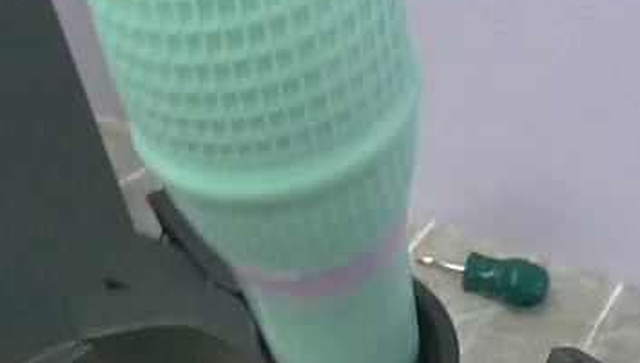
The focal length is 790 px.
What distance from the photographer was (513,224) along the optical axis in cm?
57.9

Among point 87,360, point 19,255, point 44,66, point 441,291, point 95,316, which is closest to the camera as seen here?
point 87,360

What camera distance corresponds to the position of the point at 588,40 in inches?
17.55

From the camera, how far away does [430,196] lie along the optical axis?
1.920 ft

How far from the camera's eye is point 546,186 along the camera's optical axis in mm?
538

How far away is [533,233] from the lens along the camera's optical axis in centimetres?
57.8

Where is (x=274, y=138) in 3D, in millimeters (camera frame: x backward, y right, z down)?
(-107, -6, -5)

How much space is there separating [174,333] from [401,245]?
0.239ft

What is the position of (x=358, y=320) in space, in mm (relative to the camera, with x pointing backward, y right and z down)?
(-150, 7, 27)

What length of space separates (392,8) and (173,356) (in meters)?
0.12

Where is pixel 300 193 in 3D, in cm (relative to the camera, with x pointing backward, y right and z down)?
(-11.3, -0.3, 0.2)

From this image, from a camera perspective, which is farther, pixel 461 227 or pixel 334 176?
pixel 461 227

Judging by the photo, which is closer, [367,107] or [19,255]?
[367,107]

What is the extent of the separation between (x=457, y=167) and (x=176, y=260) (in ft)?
1.24

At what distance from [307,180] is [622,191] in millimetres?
455

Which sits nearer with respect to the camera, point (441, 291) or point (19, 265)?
point (19, 265)

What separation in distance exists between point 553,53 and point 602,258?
18.9 centimetres

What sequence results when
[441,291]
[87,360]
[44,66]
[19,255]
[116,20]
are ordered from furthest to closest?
[441,291]
[19,255]
[44,66]
[87,360]
[116,20]

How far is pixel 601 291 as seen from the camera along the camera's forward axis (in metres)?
0.58

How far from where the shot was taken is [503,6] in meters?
0.45

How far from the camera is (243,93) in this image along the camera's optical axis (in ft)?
0.33

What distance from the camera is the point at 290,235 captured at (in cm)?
12.3

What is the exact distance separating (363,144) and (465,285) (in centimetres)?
47.2
